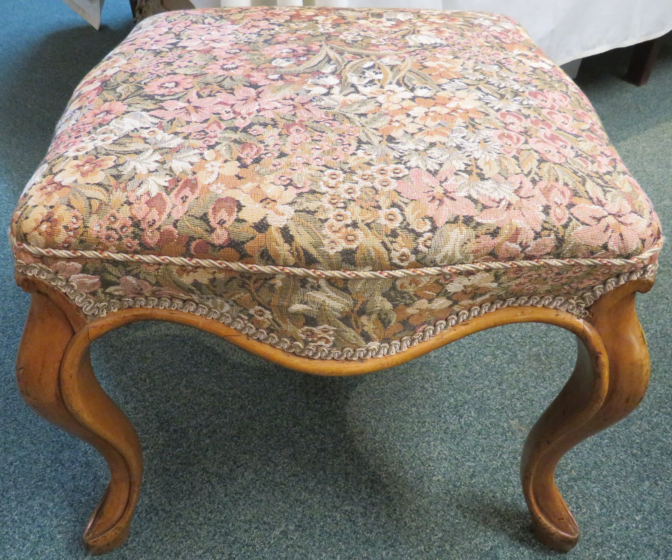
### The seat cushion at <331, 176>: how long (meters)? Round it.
0.48 meters

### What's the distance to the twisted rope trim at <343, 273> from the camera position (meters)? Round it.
0.64 meters

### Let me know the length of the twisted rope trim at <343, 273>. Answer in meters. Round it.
0.48 meters

